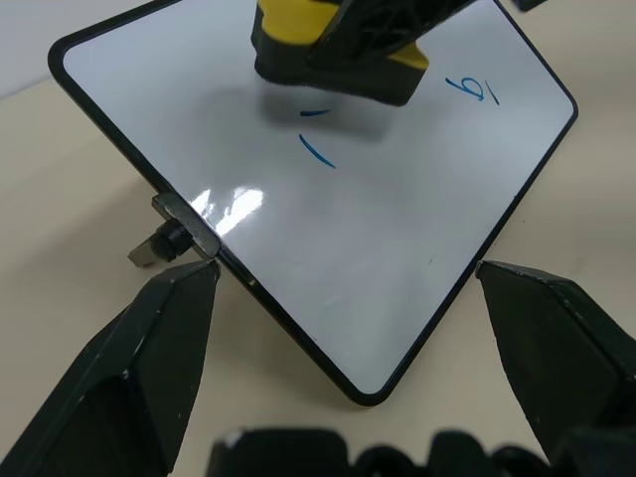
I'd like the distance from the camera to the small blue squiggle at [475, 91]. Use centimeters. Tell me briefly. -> The z-distance from the camera to the small blue squiggle at [475, 91] is 24.2 centimeters.
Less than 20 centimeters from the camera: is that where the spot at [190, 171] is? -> yes
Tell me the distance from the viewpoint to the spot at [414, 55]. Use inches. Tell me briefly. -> From where the picture was taken, the spot at [414, 55] is about 5.7 inches away.
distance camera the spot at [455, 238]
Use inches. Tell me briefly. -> The spot at [455, 238] has a depth from the camera of 8.3 inches.
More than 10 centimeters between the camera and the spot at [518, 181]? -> yes
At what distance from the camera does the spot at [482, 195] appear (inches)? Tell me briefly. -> The spot at [482, 195] lies at roughly 9.0 inches from the camera.
